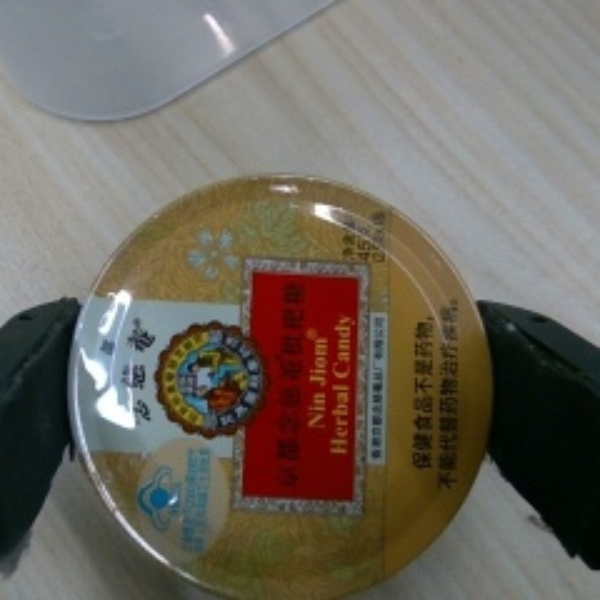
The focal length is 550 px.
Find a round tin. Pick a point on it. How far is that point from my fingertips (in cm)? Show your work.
Where the fingertips would meet: at (269, 331), depth ≈ 11.2 cm
Round tin: at (281, 376), depth ≈ 7.8 cm
Ahead = object depth - fingertip depth = 7.8 - 11.2 = -3.4 cm
Right of the fingertips ≈ -0.1 cm
Down from the fingertips ≈ 0.4 cm
Distance = √(ahead² + right² + down²) = √((-3.4)² + (-0.1)² + 0.4²) = 3.4 cm
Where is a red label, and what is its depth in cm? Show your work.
Pixel: (298, 456)
Opposite edges: (298, 499), (307, 277)
Size in pixels = √((307 - 298)² + (499 - 277)²) = 222 px
Actual size ≈ 3.2 cm
Distance = focal length · actual size / size in pixels = 550 · 3.2 / 222 = 7.9 cm
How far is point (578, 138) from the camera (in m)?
0.133
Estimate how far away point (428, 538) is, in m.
0.076
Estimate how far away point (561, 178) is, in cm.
13.0
